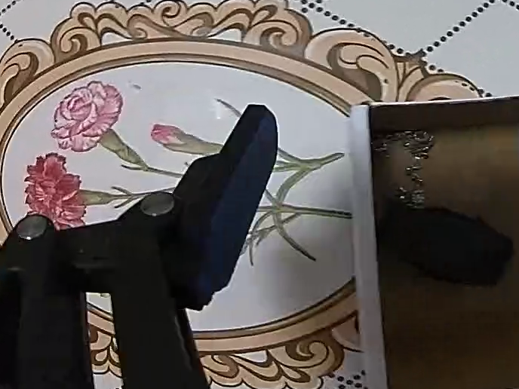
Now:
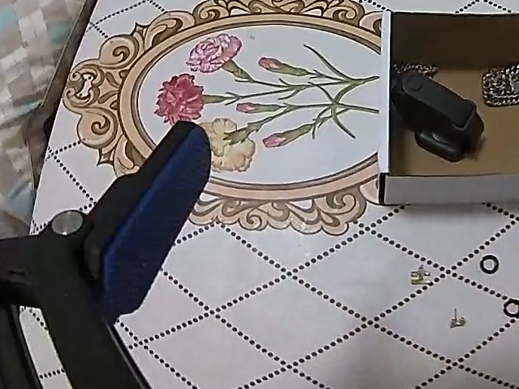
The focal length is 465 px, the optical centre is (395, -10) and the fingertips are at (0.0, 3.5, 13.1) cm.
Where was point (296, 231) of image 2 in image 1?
out of view
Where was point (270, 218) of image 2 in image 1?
[213, 374]
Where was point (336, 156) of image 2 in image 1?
[291, 289]
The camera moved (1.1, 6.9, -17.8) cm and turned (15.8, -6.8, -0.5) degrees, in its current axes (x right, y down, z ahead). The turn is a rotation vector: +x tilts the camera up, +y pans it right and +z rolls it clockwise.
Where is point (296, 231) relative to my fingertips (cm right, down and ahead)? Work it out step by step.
In image 1: out of view, so can't triangulate
Depth ≈ 28.4 cm
Right of the camera ≈ -6.9 cm
Down from the camera ≈ 16.6 cm
From the fingertips = (right, down, depth) - fingertips = (-6.9, 16.6, 28.4) - (0.0, 3.5, 13.1) = (-6.9, 13.1, 15.3) cm
Between the fingers? no
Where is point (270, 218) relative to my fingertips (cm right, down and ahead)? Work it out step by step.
In image 1: (213, 374)
Lens distortion: too large to triangulate
Depth ≈ 28.9 cm
Right of the camera ≈ -8.8 cm
Down from the camera ≈ 15.9 cm
From the fingertips = (right, down, depth) - fingertips = (-8.8, 15.9, 28.9) - (0.0, 3.5, 13.1) = (-8.8, 12.4, 15.8) cm
Between the fingers? no
